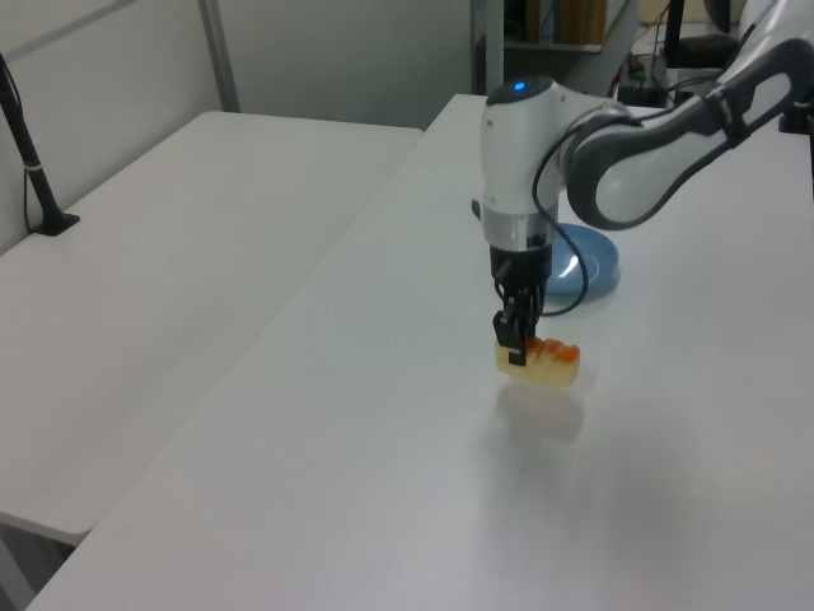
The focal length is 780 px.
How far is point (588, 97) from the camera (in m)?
0.828
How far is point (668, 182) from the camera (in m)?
0.754
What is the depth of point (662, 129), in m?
0.742
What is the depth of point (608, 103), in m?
0.830
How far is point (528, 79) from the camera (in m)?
0.821
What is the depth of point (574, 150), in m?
0.790
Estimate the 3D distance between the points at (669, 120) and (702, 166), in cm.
5.7
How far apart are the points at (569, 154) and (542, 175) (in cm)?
4.2
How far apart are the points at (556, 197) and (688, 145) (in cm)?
17.2
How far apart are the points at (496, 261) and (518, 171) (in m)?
0.128
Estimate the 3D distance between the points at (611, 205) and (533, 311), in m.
0.261
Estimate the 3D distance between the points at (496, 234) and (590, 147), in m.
0.163
